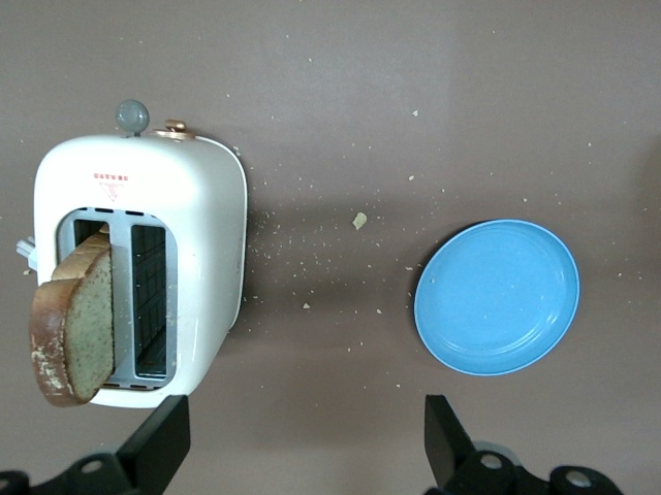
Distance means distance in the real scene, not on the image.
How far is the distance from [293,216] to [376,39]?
0.674ft

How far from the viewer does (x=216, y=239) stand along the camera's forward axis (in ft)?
1.05

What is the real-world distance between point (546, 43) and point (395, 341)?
0.38 m

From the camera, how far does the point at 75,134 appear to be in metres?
0.42

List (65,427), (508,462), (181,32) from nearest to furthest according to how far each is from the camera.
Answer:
1. (508,462)
2. (181,32)
3. (65,427)

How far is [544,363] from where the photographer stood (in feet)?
1.72

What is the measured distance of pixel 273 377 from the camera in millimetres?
512

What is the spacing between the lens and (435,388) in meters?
0.53

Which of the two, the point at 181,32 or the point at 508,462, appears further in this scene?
the point at 181,32

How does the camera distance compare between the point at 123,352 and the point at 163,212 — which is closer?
the point at 163,212

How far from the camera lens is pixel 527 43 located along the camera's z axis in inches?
16.50

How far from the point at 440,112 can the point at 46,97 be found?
41.5 centimetres

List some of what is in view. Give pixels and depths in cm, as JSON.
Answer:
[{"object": "white toaster", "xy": [197, 228], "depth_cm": 29.7}]

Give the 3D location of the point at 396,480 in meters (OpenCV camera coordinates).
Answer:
(0.088, 0.324, 0.563)

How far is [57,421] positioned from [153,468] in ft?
1.72

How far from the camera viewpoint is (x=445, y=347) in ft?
1.63

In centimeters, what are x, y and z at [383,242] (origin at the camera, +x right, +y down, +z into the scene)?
(5.8, -1.1, 47.0)

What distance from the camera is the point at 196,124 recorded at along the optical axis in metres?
0.43
